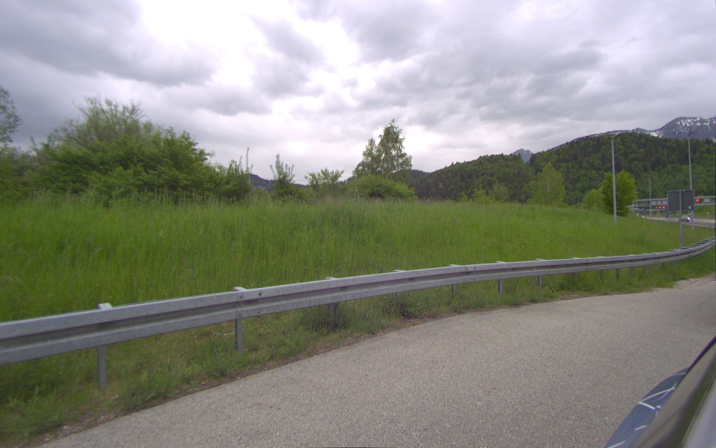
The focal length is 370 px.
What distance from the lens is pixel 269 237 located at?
8.27m

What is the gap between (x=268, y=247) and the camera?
789cm

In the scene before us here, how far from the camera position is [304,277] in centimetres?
735

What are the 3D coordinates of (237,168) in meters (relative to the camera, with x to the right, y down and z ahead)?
(-4.53, -1.94, 14.53)

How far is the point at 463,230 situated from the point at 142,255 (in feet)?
31.6

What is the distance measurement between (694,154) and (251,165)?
4701 cm

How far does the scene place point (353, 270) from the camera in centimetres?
812

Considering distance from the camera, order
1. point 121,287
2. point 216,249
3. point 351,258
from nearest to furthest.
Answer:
point 121,287
point 216,249
point 351,258

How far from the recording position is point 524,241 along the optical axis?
40.1 ft

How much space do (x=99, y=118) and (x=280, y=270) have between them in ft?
30.8

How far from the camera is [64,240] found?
19.7 feet

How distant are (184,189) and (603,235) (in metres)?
16.7

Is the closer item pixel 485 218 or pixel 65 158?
pixel 65 158

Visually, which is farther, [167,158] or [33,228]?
[167,158]

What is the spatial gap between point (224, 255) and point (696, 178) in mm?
50258

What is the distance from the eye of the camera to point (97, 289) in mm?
5240

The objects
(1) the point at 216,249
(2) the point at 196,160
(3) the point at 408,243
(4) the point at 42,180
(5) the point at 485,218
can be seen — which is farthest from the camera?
(5) the point at 485,218

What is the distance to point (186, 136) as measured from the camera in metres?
13.6

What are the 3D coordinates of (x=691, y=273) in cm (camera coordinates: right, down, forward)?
(993, 151, 1088)

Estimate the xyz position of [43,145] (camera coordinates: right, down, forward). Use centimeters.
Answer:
(-1097, -253, 1311)

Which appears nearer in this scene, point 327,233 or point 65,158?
point 327,233

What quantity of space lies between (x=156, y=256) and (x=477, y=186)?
40045 millimetres

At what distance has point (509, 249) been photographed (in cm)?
1098
